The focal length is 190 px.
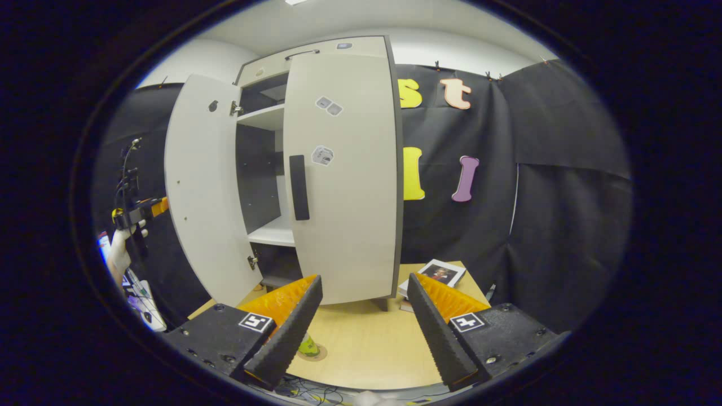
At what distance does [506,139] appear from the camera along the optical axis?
2.465 ft

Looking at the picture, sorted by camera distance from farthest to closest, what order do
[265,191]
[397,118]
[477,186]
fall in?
[477,186], [265,191], [397,118]

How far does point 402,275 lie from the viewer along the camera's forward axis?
840mm

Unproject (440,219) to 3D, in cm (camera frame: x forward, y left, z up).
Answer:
(99.9, -47.2, -8.3)

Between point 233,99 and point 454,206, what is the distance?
1.198 metres

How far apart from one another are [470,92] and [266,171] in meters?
1.224

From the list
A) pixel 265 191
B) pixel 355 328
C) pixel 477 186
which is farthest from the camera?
pixel 477 186

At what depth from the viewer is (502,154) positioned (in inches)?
31.09

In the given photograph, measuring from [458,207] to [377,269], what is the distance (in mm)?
742

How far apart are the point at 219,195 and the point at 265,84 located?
18.51 inches

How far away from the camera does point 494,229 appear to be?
93.6 cm

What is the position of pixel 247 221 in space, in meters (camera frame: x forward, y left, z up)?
(0.555, 0.407, -0.057)

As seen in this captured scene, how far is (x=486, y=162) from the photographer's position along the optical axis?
2.751 feet

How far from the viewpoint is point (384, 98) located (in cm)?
35.5

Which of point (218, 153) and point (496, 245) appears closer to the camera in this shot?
point (218, 153)

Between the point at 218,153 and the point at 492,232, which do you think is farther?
the point at 492,232

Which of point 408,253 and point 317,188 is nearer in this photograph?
point 317,188

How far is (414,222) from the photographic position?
1.026 m

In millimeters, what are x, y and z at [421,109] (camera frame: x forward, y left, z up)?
(838, -340, 629)

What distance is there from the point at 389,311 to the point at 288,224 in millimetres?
558

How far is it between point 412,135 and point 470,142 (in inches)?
13.81

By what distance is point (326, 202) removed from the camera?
1.319ft

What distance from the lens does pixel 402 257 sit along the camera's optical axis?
110.3cm
